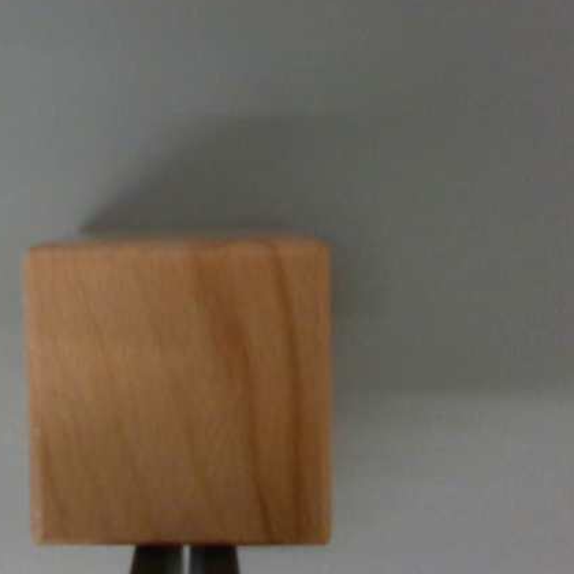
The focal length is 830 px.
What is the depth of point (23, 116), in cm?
15.9
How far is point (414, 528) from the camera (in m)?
0.164
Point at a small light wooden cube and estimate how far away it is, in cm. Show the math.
Pixel: (181, 364)
Endpoints: (29, 391), (330, 386)
Span in the image = √((330 - 29)² + (391 - 386)²) = 301 px
Physical span ≈ 4.2 cm
Distance = focal length · physical span / span in the image = 830 · 4.2 / 301 = 11.6 cm
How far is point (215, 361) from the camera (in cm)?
11.5
